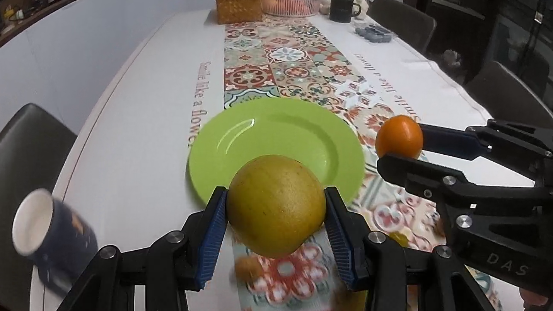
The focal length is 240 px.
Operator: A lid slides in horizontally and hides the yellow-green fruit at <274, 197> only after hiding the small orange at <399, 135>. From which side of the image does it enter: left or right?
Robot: right
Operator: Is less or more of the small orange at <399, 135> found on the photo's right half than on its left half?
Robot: more
